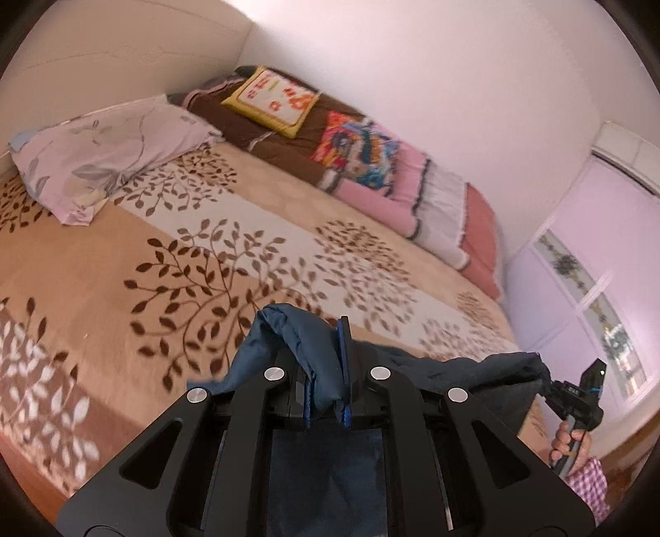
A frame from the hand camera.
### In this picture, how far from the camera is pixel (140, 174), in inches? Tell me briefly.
Seen from the camera, pixel (140, 174) lies at a depth of 18.7 in.

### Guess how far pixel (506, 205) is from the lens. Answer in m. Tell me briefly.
From the lens, pixel (506, 205) is about 1.525 m away.

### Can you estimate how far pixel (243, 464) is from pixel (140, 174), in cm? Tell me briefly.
Between pixel (140, 174) and pixel (243, 464), the distance is 67.4 cm.

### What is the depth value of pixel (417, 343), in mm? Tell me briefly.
Pixel (417, 343) sits 581 mm from the camera.

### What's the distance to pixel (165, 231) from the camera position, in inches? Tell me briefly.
The estimated depth of pixel (165, 231) from the camera is 16.6 in.

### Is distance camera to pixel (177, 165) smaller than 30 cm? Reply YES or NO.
NO

